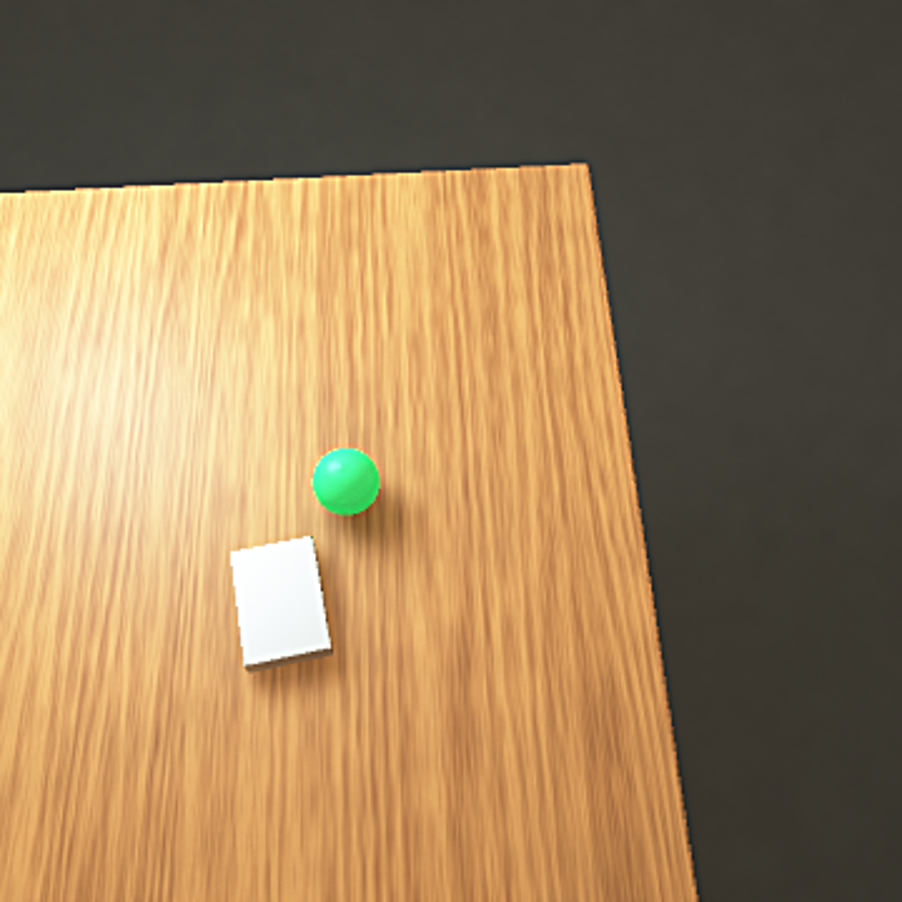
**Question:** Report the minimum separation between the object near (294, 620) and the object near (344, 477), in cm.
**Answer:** roughly 2.1 centimeters

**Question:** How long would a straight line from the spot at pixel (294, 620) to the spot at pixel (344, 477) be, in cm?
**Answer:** roughly 10.3 centimeters

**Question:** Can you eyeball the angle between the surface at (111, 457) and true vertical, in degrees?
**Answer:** roughly 90°

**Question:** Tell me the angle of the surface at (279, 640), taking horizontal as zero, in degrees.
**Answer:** roughly 0°

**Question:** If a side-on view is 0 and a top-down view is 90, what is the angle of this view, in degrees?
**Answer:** roughly 63°

